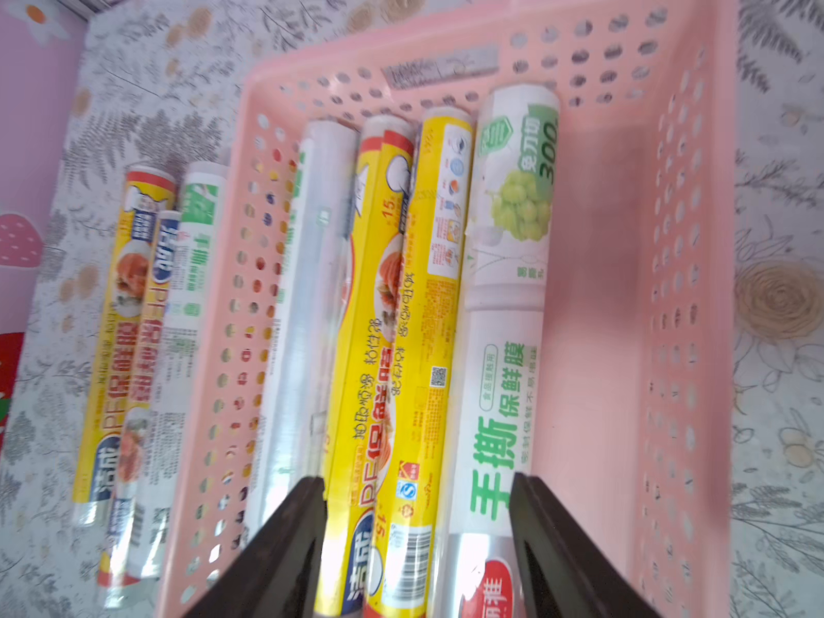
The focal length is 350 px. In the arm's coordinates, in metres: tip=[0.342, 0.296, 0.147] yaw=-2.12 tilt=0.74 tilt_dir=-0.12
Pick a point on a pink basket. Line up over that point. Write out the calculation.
Pink basket: pixel (635, 63)
Going straight down, the gripper lands at: (477, 445)
Offset right in the picture ≈ 0.085 m
Offset up in the picture ≈ 0.175 m
Picture right, in the arm's axes = (cos(yaw), sin(yaw)) = (cos(-2.12), sin(-2.12)) = (-0.522, -0.853)
Picture up, in the arm's axes = (-sin(yaw), cos(yaw)) = (0.853, -0.522)
Move = offset right · picture right + offset up · picture up = 0.085 · (-0.522, -0.853) + 0.175 · (0.853, -0.522) = (0.105, -0.164) m
Target = tip + move = (0.342, 0.296) + (0.105, -0.164) = (0.447, 0.132) m
Distance to move = √(0.105² + (-0.164)²) = 0.195 m
Lined up to begin with (within 0.02 m)? 0.195 ≥ 0.02, so no
